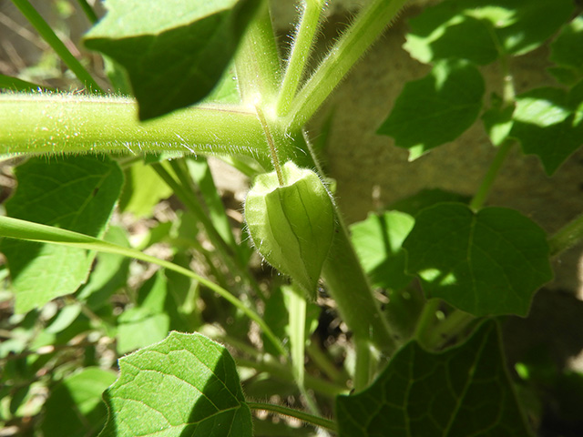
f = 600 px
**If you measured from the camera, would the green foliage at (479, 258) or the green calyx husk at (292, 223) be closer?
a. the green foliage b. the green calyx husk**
b.

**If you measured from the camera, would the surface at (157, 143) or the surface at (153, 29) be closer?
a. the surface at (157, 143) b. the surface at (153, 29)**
b.

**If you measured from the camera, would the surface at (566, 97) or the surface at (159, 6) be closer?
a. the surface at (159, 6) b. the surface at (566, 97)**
a.

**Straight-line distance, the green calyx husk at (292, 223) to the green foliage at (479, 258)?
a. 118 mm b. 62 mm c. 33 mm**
b.

